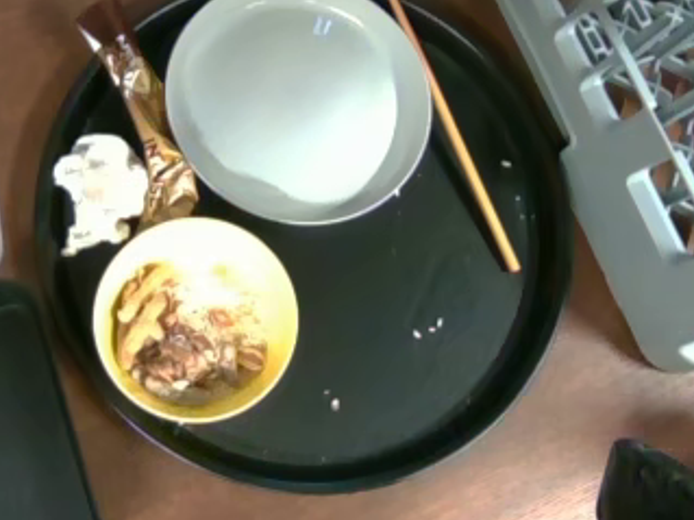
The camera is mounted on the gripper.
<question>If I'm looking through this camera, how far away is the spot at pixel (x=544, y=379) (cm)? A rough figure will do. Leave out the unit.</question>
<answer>51</answer>
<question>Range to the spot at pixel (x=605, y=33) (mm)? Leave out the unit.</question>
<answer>464</answer>
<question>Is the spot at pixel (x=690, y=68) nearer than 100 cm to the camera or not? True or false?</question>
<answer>True.</answer>
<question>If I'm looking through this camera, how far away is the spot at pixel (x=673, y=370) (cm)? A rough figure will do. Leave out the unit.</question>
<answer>52</answer>
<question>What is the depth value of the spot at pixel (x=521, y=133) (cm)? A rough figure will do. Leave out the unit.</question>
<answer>54</answer>
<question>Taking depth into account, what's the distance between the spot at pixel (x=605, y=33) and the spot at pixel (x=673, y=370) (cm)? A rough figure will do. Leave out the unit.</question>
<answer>24</answer>
